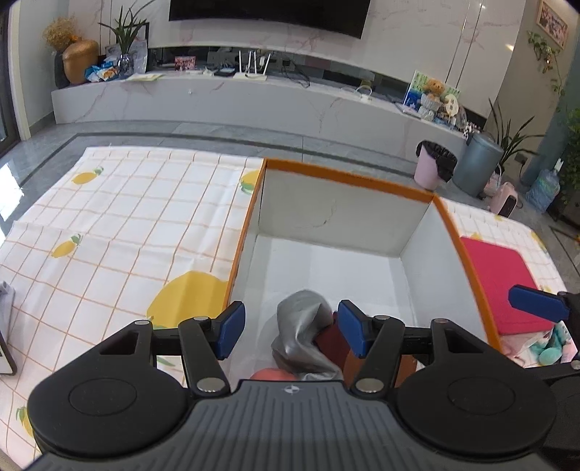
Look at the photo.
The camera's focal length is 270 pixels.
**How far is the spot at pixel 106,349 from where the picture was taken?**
6.9 centimetres

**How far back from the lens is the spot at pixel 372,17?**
116.5 centimetres

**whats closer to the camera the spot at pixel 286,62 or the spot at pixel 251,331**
the spot at pixel 251,331

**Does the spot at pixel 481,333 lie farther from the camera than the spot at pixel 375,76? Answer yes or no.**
no

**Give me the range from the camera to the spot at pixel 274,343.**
24.2 centimetres

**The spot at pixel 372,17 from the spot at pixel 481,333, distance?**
176.7 centimetres

